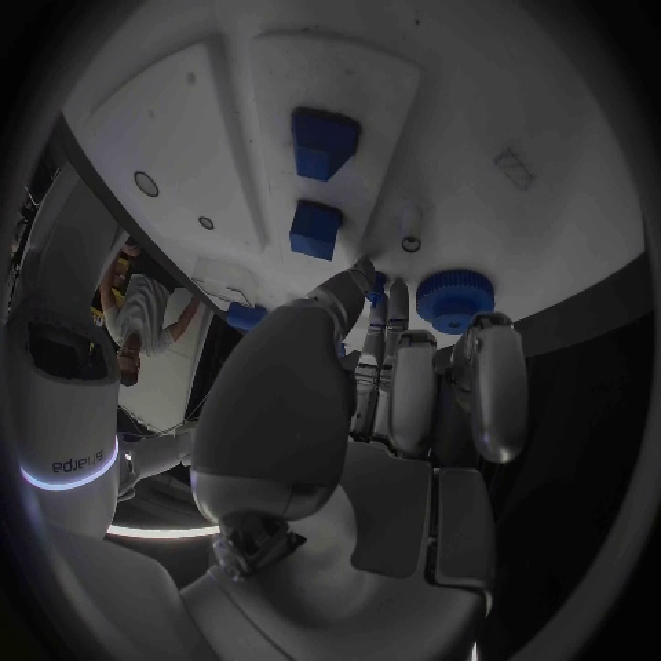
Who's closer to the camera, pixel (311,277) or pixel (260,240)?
pixel (260,240)
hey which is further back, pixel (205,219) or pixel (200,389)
pixel (200,389)
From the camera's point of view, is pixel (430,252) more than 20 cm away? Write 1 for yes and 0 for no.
0
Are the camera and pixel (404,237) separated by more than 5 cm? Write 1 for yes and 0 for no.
1
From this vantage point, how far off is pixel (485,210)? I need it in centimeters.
~6.5 cm
